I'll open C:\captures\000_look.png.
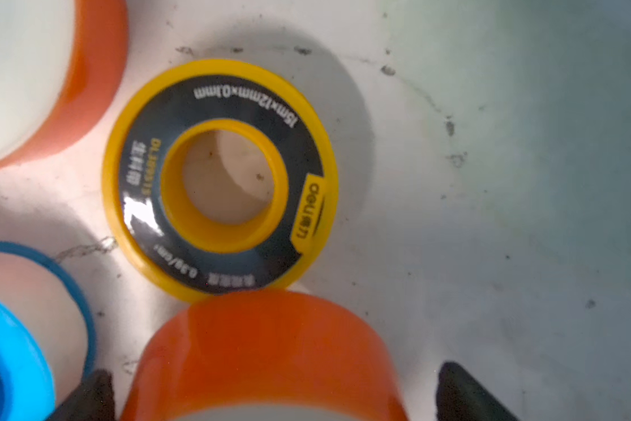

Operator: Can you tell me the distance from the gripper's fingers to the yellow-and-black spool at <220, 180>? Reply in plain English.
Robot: Something like 1.9 in.
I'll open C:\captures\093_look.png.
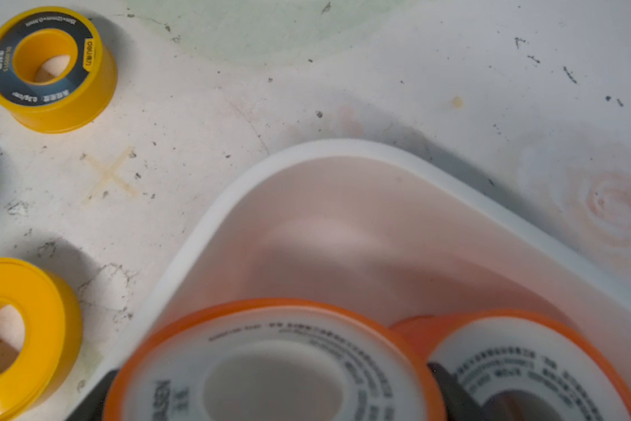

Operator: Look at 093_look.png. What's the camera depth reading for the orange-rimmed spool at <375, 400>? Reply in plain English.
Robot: I'd estimate 2.7 in.
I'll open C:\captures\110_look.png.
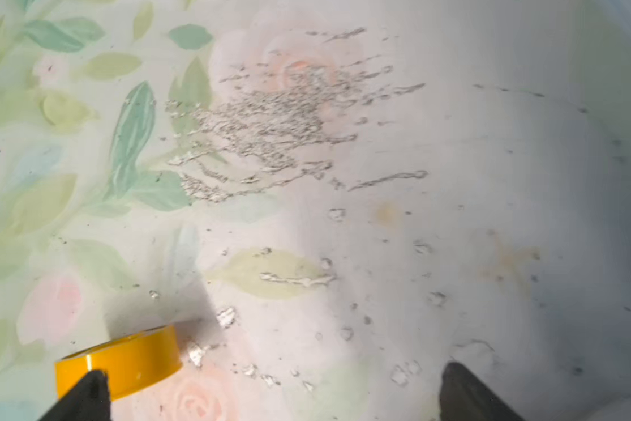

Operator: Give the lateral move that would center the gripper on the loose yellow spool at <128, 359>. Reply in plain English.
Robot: Roughly 2.4 in left.
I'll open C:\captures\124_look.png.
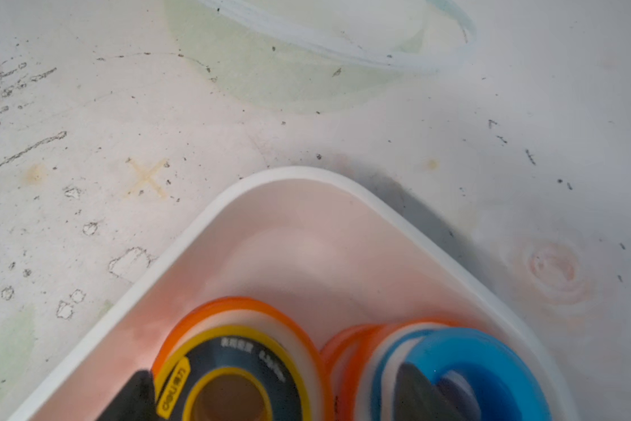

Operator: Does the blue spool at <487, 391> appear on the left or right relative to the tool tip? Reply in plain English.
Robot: Right, as far as I can tell.
